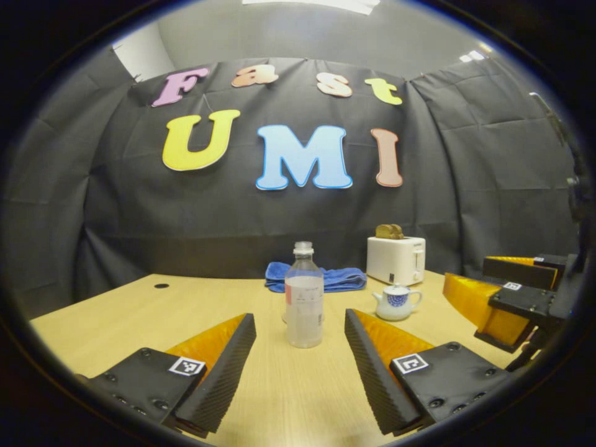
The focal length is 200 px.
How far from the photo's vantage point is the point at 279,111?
0.744 meters

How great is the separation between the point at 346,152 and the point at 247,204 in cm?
46.9

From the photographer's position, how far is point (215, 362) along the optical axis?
7.4 cm

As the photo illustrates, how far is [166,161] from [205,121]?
0.265 metres

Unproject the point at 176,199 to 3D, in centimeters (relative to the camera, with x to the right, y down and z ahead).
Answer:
(-50.1, -11.5, 69.9)

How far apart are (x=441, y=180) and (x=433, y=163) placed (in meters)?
0.110

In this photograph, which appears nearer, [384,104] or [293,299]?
[293,299]

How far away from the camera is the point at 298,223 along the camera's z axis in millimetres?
732

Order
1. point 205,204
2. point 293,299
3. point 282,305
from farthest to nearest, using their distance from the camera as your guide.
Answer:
1. point 205,204
2. point 282,305
3. point 293,299

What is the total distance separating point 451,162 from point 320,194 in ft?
2.532

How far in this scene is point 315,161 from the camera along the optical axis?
0.742 metres

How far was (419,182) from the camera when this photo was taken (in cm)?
79.7

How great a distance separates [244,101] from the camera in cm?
73.3

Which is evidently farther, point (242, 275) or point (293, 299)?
point (242, 275)

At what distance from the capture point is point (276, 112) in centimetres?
74.3

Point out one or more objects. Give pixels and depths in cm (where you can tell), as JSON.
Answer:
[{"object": "clear plastic water bottle", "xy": [305, 298]}, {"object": "light wooden desk", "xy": [149, 311], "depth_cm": 36.7}]

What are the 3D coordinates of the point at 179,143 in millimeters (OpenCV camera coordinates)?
(-527, -410, 697)

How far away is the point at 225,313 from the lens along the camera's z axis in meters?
0.435
